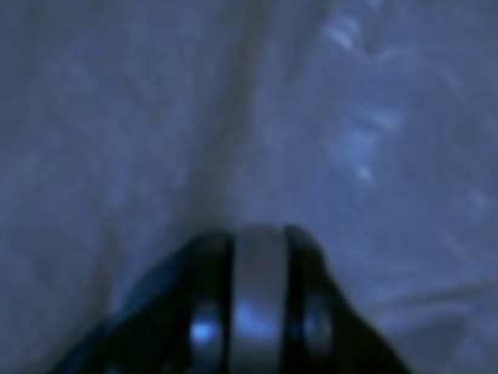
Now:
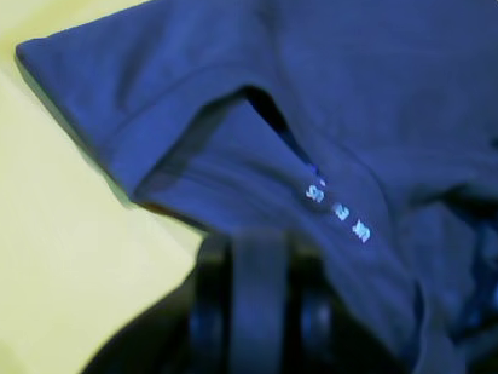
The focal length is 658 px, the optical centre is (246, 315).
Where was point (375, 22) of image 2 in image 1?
out of view
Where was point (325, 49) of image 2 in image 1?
out of view
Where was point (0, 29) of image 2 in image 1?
out of view
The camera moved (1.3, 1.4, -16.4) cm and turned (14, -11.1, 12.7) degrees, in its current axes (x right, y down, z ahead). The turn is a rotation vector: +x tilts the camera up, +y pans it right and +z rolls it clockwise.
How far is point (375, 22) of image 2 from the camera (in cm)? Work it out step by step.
In image 1: out of view, so can't triangulate
Depth ≈ 39.0 cm
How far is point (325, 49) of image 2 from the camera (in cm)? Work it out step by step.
In image 1: out of view, so can't triangulate
Depth ≈ 36.5 cm
